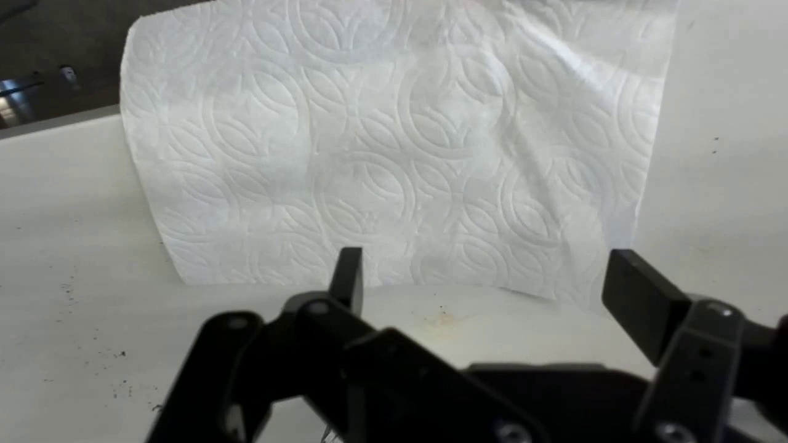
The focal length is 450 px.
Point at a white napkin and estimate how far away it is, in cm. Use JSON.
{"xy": [420, 130], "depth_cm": 23.6}
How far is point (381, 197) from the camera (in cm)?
25.9
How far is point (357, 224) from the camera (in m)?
0.270
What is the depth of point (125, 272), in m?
0.310
